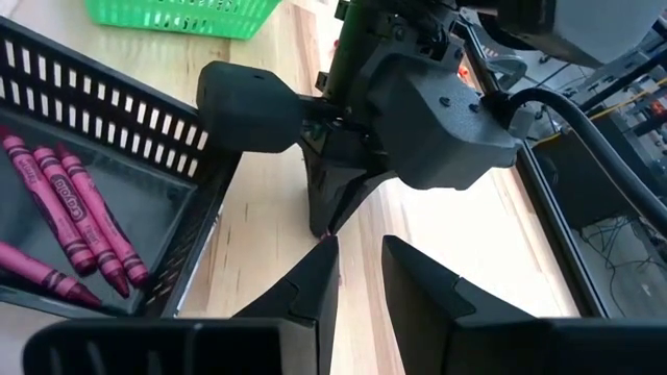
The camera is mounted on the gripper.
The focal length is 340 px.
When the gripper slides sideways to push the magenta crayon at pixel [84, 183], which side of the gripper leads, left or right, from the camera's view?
Left.
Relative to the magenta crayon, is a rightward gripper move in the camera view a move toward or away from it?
Away from.
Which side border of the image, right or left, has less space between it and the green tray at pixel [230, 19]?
Left.
